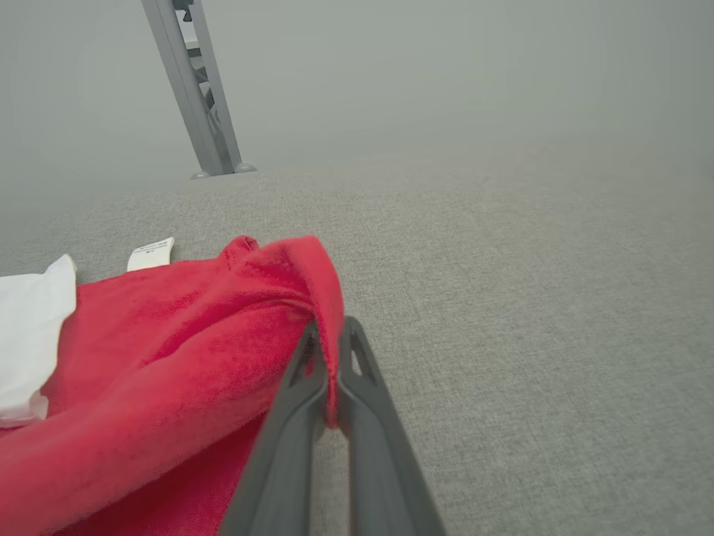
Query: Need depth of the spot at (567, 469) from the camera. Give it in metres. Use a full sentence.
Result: The estimated depth of the spot at (567, 469) from the camera is 0.133 metres.
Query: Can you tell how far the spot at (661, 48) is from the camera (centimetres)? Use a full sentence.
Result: From the viewpoint of this photo, the spot at (661, 48) is 60.1 centimetres away.
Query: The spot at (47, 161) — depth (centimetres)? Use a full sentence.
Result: The spot at (47, 161) has a depth from the camera of 56.4 centimetres.
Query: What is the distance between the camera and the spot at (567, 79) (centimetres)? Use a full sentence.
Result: Relative to the camera, the spot at (567, 79) sits at a depth of 61.5 centimetres.
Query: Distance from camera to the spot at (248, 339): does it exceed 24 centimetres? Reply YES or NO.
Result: NO
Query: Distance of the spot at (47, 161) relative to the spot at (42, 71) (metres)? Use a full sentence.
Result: The vector from the spot at (42, 71) to the spot at (47, 161) has a length of 0.142 metres.
